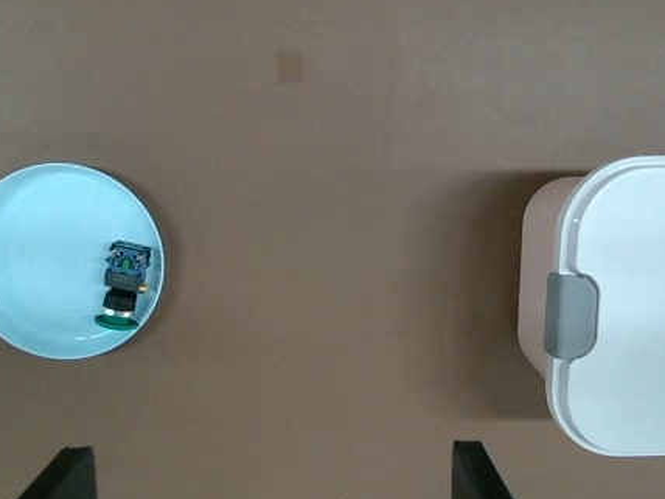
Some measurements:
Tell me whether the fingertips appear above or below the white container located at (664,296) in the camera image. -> The fingertips appear below the white container located at (664,296) in the camera image.
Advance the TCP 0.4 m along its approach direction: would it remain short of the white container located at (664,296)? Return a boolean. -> false
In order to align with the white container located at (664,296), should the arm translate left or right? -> Pretty sure it's right.
